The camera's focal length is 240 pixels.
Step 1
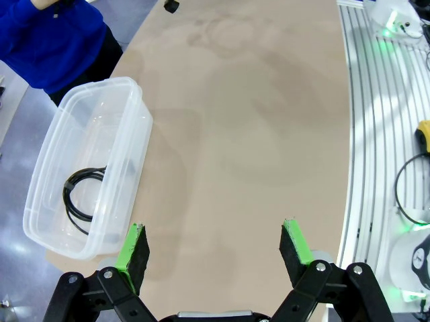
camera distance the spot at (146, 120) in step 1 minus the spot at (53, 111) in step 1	-5.4 ft.
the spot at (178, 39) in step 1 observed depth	1.9 ft.
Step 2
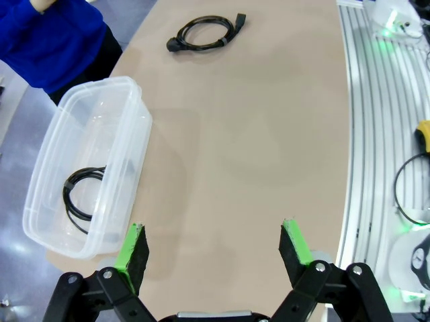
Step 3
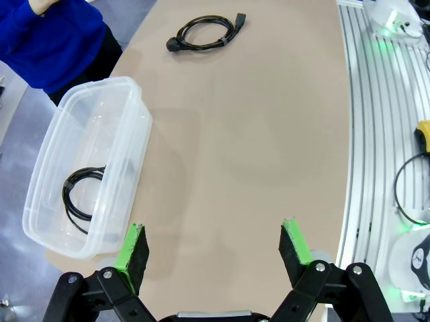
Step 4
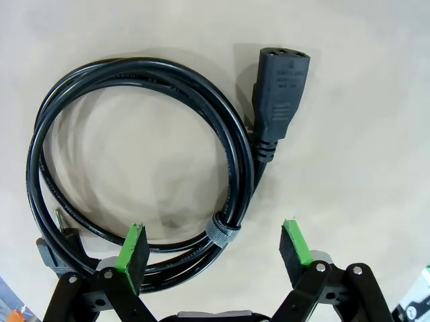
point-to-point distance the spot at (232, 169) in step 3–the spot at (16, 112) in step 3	11.0 ft.
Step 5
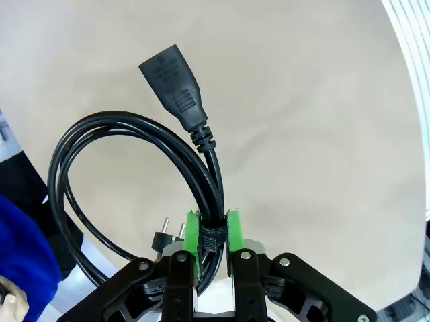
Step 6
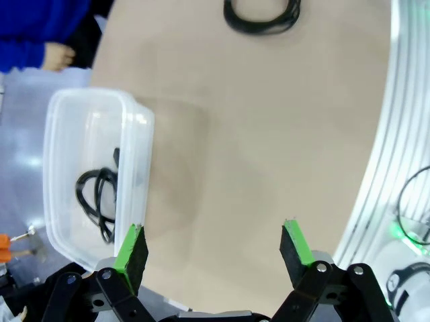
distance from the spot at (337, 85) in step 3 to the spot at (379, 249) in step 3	1.2 ft.
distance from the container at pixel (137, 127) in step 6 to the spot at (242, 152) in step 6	0.6 ft.
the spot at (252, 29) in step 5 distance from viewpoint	0.8 ft.
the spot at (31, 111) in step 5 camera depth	1.0 ft.
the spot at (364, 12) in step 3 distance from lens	2.2 ft.
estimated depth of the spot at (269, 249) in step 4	0.6 ft.
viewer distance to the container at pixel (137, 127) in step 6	1.2 ft.
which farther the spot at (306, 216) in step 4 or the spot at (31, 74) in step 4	The spot at (306, 216) in step 4.
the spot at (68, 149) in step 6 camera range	1.5 ft.
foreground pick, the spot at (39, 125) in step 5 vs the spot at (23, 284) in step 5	The spot at (39, 125) in step 5.
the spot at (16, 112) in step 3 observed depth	7.8 ft.
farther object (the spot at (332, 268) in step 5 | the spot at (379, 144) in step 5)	The spot at (332, 268) in step 5.
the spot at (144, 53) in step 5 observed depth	0.9 ft.
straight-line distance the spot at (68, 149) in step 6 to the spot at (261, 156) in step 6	1.3 ft.
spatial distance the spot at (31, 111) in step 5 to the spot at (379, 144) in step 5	1.7 ft.
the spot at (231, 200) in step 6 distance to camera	1.4 ft.
